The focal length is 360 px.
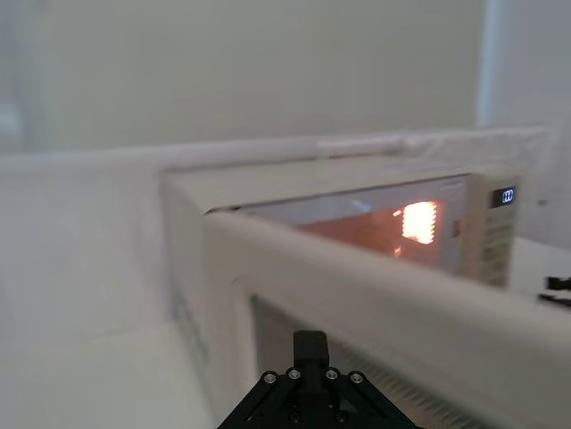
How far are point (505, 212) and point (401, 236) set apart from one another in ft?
0.559

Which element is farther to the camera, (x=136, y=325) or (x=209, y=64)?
(x=209, y=64)

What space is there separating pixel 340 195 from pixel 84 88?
47.2 cm

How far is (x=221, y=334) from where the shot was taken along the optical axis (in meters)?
0.320

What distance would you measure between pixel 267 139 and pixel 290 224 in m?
0.335

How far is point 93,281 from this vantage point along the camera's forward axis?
536 mm

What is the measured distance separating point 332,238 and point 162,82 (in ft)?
1.468

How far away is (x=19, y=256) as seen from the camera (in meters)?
0.484

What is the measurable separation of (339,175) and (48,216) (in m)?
0.404

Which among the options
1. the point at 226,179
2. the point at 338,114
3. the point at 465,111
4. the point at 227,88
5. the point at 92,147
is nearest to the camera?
the point at 226,179

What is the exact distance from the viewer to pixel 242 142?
0.605m

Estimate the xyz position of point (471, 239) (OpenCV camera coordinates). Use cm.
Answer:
(23.4, 3.2, 45.2)

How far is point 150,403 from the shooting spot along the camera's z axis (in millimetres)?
423

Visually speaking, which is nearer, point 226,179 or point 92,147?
point 226,179

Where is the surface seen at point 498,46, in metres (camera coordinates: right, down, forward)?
(0.592, -0.474, 0.990)

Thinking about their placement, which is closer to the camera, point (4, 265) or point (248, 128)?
point (4, 265)

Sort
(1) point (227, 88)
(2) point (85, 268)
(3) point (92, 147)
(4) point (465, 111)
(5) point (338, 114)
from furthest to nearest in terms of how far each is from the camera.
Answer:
(4) point (465, 111)
(5) point (338, 114)
(1) point (227, 88)
(3) point (92, 147)
(2) point (85, 268)

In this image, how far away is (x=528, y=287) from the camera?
670mm

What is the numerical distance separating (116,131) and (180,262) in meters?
0.278

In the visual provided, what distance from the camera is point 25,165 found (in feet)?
1.521

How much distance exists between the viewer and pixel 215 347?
0.351 meters

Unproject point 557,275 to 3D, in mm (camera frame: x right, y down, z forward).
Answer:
(546, 124, 713)

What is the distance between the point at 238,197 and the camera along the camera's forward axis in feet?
1.113
